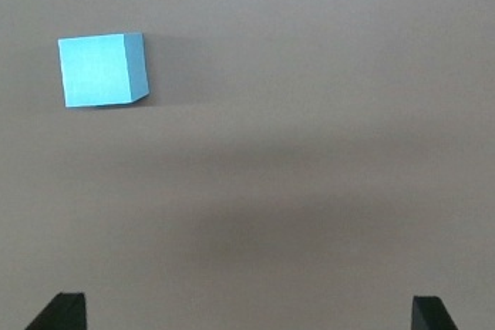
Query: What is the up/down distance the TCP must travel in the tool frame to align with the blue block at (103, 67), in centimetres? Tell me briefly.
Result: Nudge it 6.1 cm up.
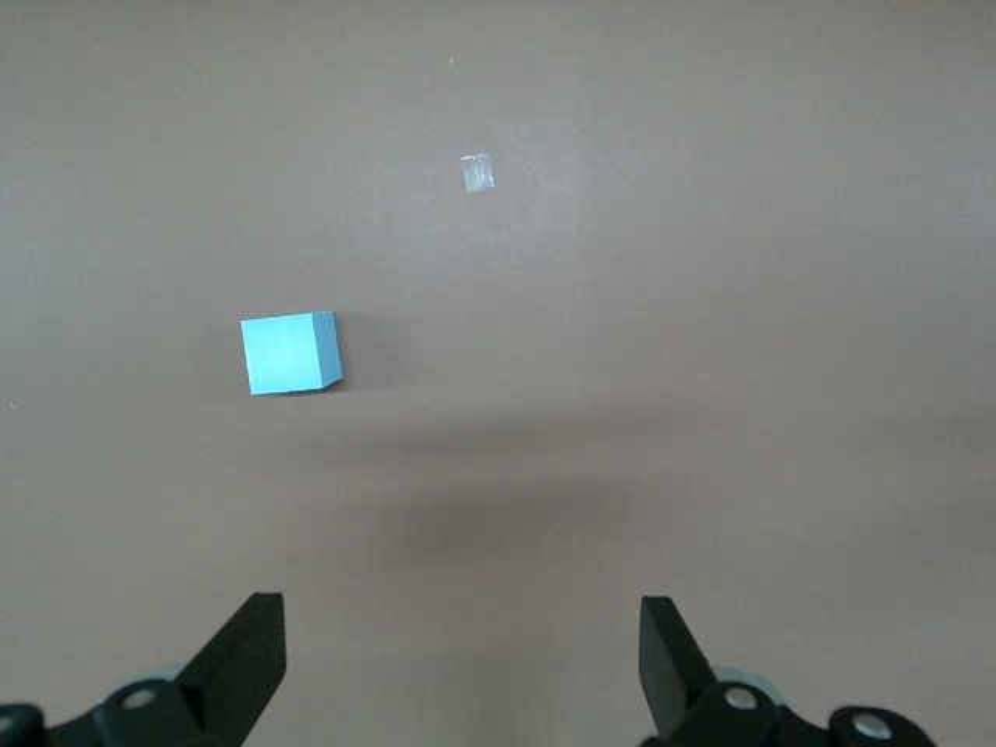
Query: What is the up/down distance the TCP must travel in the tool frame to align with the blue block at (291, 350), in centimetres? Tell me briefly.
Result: Nudge it 5.7 cm up.
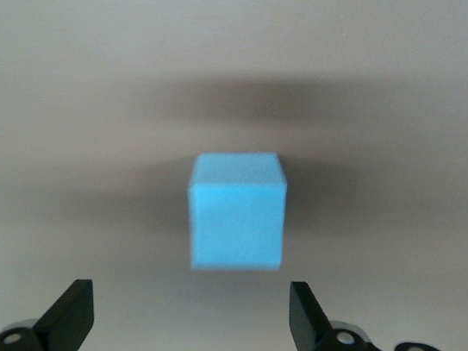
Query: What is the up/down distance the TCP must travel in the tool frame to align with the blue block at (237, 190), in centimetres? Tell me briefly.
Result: Nudge it 4.2 cm up.
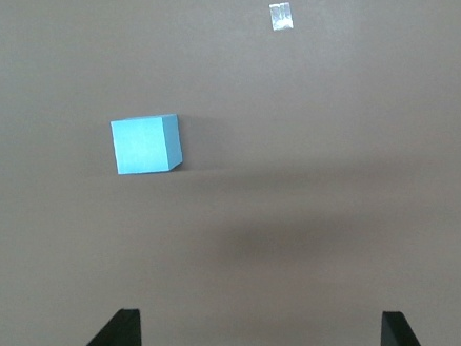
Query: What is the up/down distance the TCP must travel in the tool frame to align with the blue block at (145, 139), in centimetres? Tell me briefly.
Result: Nudge it 6.4 cm up.
